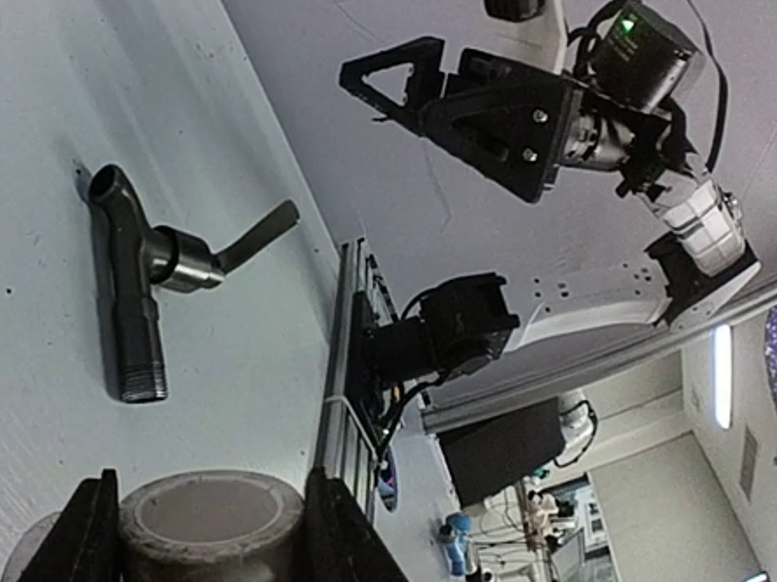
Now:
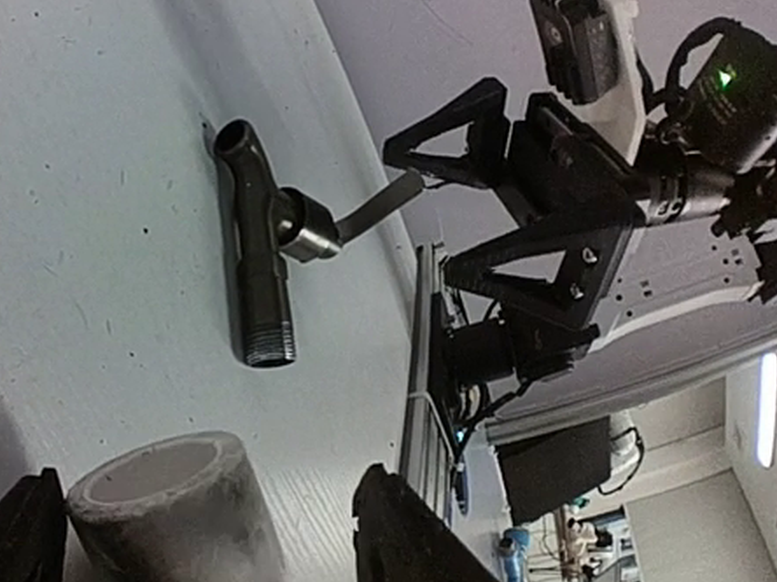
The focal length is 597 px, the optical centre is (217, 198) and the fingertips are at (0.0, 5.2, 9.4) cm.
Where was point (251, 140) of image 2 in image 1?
[121, 184]
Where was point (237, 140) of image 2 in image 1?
[107, 186]
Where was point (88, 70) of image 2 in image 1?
out of view
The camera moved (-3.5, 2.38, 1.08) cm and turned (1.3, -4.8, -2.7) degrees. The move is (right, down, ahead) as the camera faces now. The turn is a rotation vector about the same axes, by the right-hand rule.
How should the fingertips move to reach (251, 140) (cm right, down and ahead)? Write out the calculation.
Match in image 1: (121, 184)
Lens distortion: small
Without the rotation = (121, 184) rotated by (-1.3, 4.8, 2.7) degrees = (172, 194)
Parallax in x = 172 − 251 = -79 px
Pixels from centre = 172 − 217 = -45 px
Depth = (focal length × move right − pixels from centre × move ahead) ÷ parallax = (597 × (-3.5) − (-45) × 1.08) ÷ (-79) = (-2089.5 − (-48.6)) ÷ (-79) = -2040.9 ÷ (-79) = 25.8 cm
Right of the camera = (x − centre x) × depth ÷ focal length = (251 − 217) × 25.8 ÷ 597 = 1.5 cm
Down from the camera = (y − centre y) × depth ÷ focal length = (140 − 198) × 25.8 ÷ 597 = -2.5 cm
Offset = (right, down, depth) − fingertips = (1.5, -2.5, 25.8) − (0.0, 5.2, 9.4) = (1.5, -7.7, 16.4) cm
Between the fingers? no
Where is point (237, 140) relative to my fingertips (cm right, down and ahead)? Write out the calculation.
Match in image 1: (107, 186)
Lens distortion: small
Without the rotation = (107, 186) rotated by (-1.3, 4.8, 2.7) degrees = (158, 196)
Parallax in x = 158 − 237 = -79 px
Pixels from centre = 158 − 217 = -59 px
Depth = (focal length × move right − pixels from centre × move ahead) ÷ parallax = (597 × (-3.5) − (-59) × 1.08) ÷ (-79) = (-2089.5 − (-63.72)) ÷ (-79) = -2025.78 ÷ (-79) = 25.6 cm
Right of the camera = (x − centre x) × depth ÷ focal length = (237 − 217) × 25.6 ÷ 597 = 0.9 cm
Down from the camera = (y − centre y) × depth ÷ focal length = (140 − 198) × 25.6 ÷ 597 = -2.5 cm
Offset = (right, down, depth) − fingertips = (0.9, -2.5, 25.6) − (0.0, 5.2, 9.4) = (0.9, -7.7, 16.2) cm
Between the fingers? no
